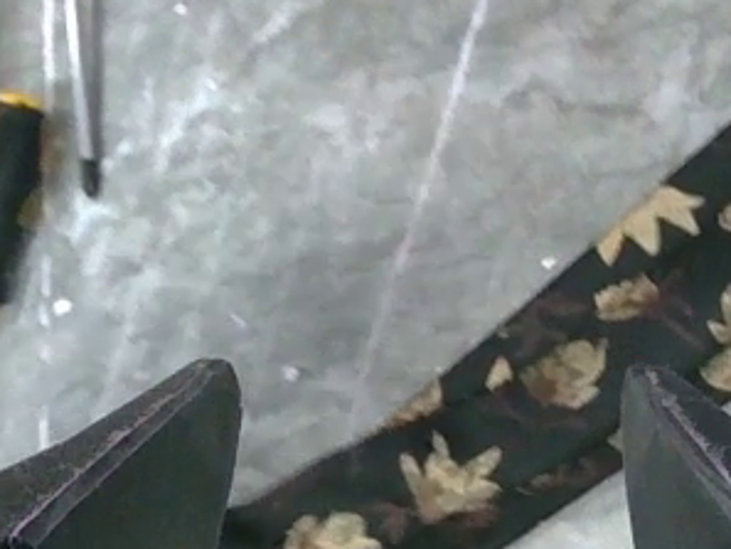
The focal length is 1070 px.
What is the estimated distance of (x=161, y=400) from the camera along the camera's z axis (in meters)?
0.129

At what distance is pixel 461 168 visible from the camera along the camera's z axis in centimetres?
33.1

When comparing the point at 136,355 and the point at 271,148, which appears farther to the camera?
the point at 136,355

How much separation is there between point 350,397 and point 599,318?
0.093 meters

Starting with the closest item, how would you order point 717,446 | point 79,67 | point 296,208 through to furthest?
1. point 717,446
2. point 296,208
3. point 79,67

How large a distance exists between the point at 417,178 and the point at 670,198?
8.5 centimetres

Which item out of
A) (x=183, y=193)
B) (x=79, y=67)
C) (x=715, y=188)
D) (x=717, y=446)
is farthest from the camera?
(x=79, y=67)

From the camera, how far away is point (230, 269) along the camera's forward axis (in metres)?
0.378

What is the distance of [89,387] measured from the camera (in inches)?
16.10

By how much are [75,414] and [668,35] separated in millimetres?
255

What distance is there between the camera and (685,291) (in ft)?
0.894

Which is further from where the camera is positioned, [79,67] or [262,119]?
[79,67]

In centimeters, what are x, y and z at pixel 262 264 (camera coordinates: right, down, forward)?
(-3.4, -0.4, 37.0)

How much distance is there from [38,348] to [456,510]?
0.196 m

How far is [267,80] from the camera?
0.376m

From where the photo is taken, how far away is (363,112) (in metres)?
0.353

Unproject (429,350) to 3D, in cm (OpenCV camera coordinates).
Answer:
(2.0, 2.3, 33.1)

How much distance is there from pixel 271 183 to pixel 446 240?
72 millimetres

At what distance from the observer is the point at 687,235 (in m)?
0.281

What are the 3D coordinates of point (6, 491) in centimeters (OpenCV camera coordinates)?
(-3.2, 2.0, 10.0)

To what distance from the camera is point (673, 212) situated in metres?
0.286

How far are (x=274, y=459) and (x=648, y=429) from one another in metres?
0.249
